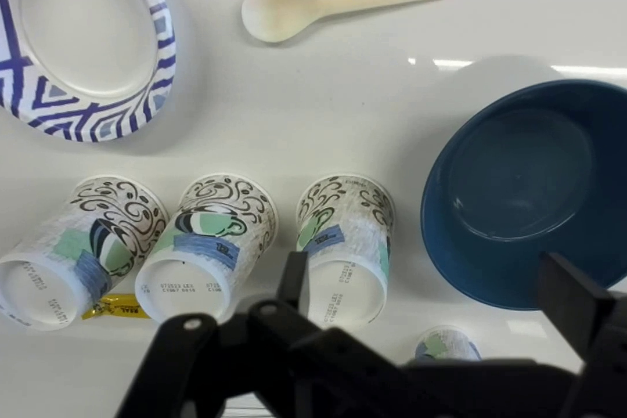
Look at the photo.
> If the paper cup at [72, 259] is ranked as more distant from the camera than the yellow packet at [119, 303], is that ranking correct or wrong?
wrong
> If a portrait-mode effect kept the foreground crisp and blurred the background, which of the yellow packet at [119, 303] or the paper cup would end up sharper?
the paper cup
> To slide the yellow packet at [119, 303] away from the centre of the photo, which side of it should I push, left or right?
right
